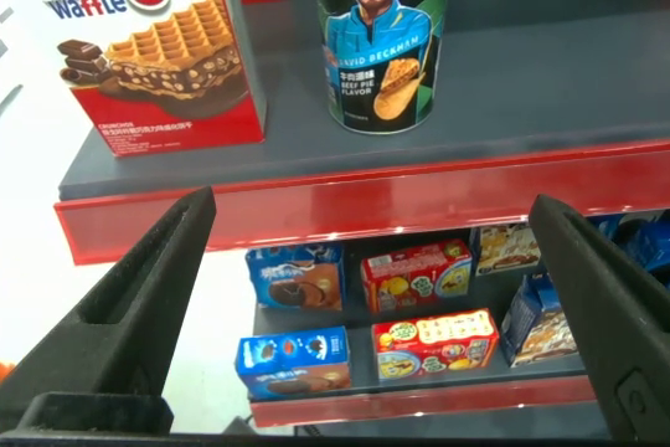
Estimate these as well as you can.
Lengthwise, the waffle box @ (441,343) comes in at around 15 cm.
